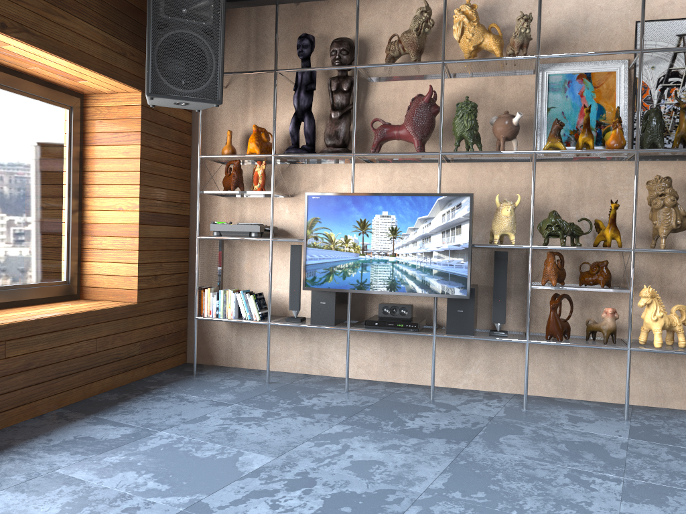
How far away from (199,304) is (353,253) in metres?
1.27

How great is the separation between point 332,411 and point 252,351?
1.24m

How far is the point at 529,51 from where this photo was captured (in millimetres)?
3917

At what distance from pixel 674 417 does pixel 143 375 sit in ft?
11.2

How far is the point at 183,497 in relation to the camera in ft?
7.40

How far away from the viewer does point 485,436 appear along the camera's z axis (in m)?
3.08

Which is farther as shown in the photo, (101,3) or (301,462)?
(101,3)

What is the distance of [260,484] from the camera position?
239 cm

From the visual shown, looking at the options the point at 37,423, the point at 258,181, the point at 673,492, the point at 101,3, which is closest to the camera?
the point at 673,492

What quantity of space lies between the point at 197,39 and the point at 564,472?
121 inches

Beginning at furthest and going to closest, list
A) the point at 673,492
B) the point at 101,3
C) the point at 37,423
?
the point at 101,3 > the point at 37,423 > the point at 673,492

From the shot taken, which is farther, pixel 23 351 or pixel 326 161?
pixel 326 161

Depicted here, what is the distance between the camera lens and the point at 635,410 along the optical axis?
3.65m

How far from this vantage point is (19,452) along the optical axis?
2.67 meters

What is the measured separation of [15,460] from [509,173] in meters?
3.23

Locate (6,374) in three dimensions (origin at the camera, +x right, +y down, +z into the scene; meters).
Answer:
(-1.69, 0.60, 2.99)

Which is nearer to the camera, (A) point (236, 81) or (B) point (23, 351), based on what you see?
(B) point (23, 351)

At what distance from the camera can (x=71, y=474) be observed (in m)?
2.44

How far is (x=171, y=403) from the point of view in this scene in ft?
11.6

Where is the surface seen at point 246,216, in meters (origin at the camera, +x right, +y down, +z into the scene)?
(-0.73, -0.30, 4.50)

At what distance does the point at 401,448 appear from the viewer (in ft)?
9.38

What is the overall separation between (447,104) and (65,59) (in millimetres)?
2383

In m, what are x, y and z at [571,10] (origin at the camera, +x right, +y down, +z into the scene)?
(1.48, -1.59, 3.84)
